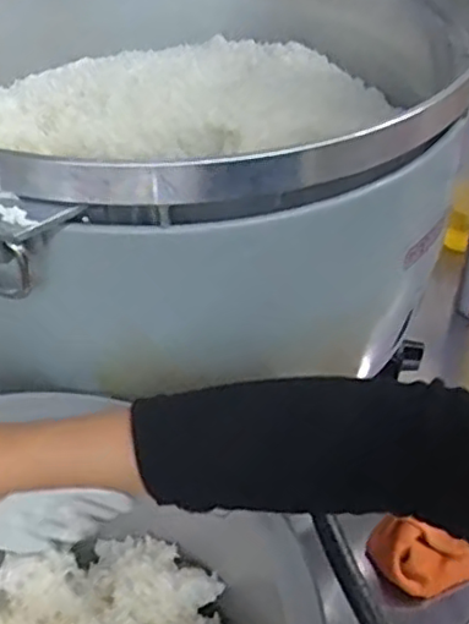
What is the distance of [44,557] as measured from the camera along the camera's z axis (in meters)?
0.56

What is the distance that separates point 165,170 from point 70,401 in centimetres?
19.4

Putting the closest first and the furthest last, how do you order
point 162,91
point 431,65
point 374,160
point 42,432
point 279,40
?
1. point 42,432
2. point 374,160
3. point 431,65
4. point 162,91
5. point 279,40

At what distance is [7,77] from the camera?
2.427 feet

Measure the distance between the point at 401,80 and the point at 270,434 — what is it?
0.41 m

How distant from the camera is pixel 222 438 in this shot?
1.321 ft

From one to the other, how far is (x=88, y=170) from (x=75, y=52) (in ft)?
1.40

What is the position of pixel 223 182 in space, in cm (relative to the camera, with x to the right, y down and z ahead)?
(-0.6, -6.9, 41.3)

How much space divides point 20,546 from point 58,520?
3.1 centimetres

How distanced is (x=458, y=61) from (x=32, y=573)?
490mm

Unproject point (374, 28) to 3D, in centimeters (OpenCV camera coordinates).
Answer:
(12.6, -25.6, 69.7)

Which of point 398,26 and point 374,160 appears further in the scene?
point 398,26

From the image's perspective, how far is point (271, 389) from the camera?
407mm

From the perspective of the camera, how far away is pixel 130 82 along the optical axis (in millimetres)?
711

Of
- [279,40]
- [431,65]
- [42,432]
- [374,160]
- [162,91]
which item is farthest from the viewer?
[279,40]

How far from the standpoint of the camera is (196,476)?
401 mm

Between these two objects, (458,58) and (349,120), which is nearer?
(458,58)

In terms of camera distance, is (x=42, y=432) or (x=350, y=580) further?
(x=350, y=580)

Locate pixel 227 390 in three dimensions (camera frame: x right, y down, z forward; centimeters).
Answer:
(-0.4, 4.2, 40.8)

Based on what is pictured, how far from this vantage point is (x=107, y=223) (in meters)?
0.44

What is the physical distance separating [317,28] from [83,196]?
42.9cm

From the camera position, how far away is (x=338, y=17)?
72.9cm

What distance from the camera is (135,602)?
53.1 centimetres
